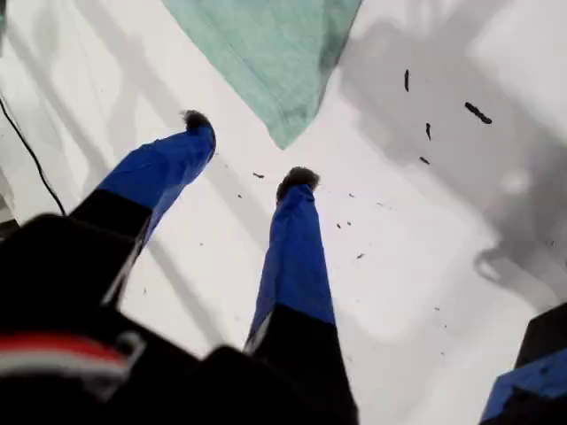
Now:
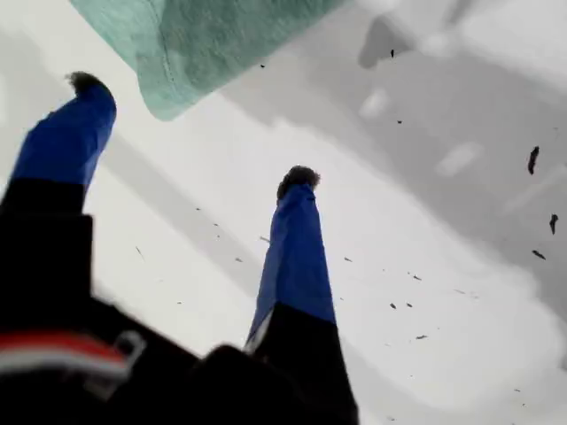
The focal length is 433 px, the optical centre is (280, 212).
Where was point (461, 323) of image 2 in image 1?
[386, 241]
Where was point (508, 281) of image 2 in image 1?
[411, 189]
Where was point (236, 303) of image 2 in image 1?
[236, 241]
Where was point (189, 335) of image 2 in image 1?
[202, 283]
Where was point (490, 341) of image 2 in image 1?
[410, 259]
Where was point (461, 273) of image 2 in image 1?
[379, 184]
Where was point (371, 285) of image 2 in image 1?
[322, 205]
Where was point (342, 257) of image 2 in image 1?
hidden
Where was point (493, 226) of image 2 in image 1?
[393, 134]
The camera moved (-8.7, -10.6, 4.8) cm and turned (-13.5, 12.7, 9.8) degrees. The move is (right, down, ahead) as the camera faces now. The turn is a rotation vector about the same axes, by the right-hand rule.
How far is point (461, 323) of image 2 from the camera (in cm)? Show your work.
Same point in image 1: (386, 241)
Lens distortion: small
Corrected for the turn = (386, 241) rotated by (13.5, -12.7, -9.8) degrees = (283, 129)
Shift in y = 129 - 323 = -194 px
Pixels from centre = 129 - 212 = -83 px
Depth = (focal length * move down - pixels from centre * move ahead) / shift = (433 * (-10.6) - (-83) * 4.8) / (-194) = (-4589.8 - (-398.4)) / (-194) = -4191.4 / (-194) = 21.6 cm
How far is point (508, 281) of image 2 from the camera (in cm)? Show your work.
Same point in image 1: (411, 189)
Lens distortion: small
Corrected for the turn = (411, 189) rotated by (13.5, -12.7, -9.8) degrees = (300, 72)
Shift in y = 72 - 281 = -209 px
Pixels from centre = 72 - 212 = -140 px
Depth = (focal length * move down - pixels from centre * move ahead) / shift = (433 * (-10.6) - (-140) * 4.8) / (-209) = (-4589.8 - (-672)) / (-209) = -3917.8 / (-209) = 18.7 cm
